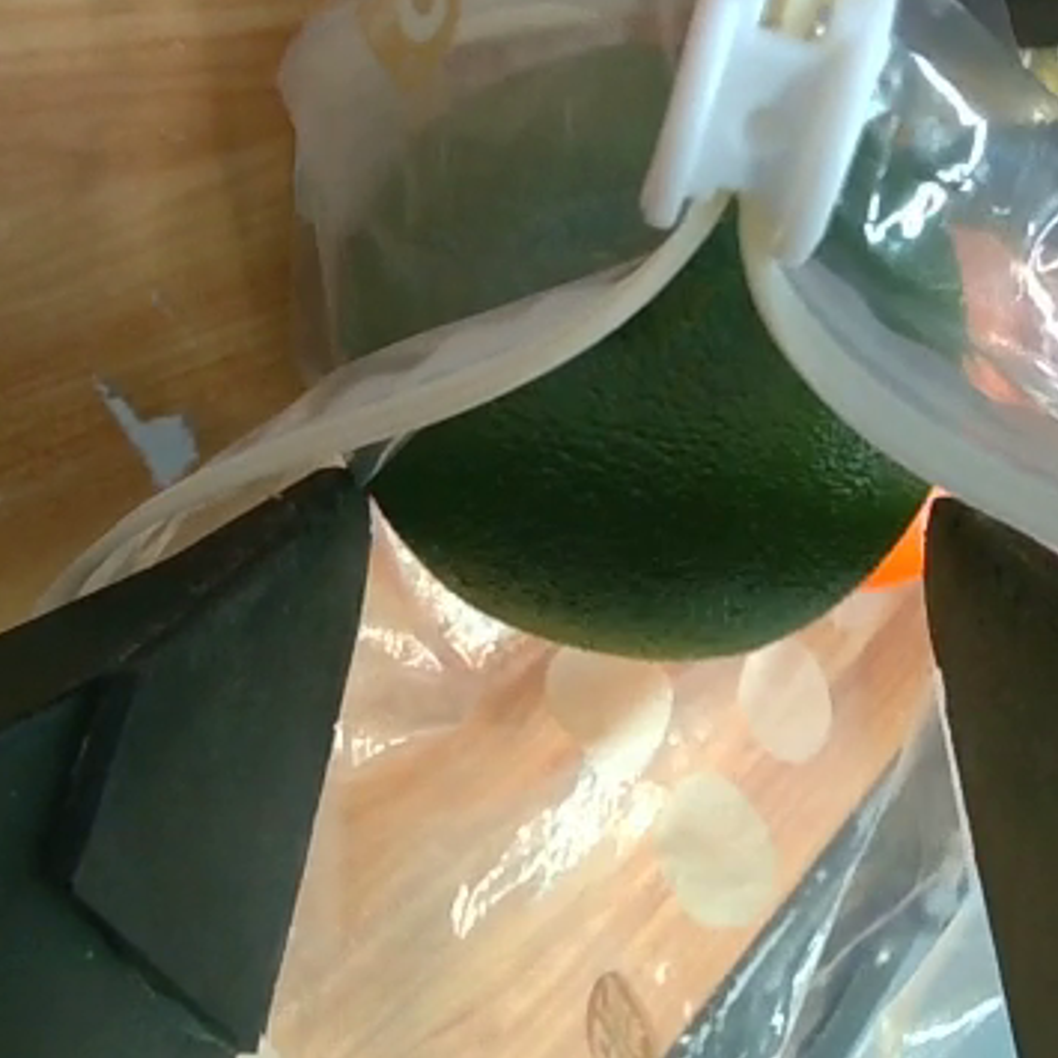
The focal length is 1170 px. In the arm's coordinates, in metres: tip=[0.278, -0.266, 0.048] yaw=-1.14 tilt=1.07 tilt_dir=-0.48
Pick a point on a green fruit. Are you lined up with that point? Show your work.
Green fruit: pixel (666, 502)
Where the gripper would land if lowered vertically: (641, 510)
Offset right in the picture ≈ -0.019 m, after correcting for the viewing angle (in raw pixels, the point is right of the landing spot)
Offset up in the picture ≈ 0.012 m
Picture right, in the arm's axes = (cos(yaw), sin(yaw)) = (cos(-1.14), sin(-1.14)) = (0.418, -0.909)
Picture up, in the arm's axes = (-sin(yaw), cos(yaw)) = (0.909, 0.418)
Move = offset right × picture right + offset up × picture up = -0.019 × (0.418, -0.909) + 0.012 × (0.909, 0.418) = (0.003, 0.022) m
New position = tip + move = (0.278, -0.266) + (0.003, 0.022) = (0.281, -0.244) m
Distance to move = √(0.003² + 0.022²) = 0.022 m
Lined up (within 0.02 m)? 0.022 ≥ 0.02, so no
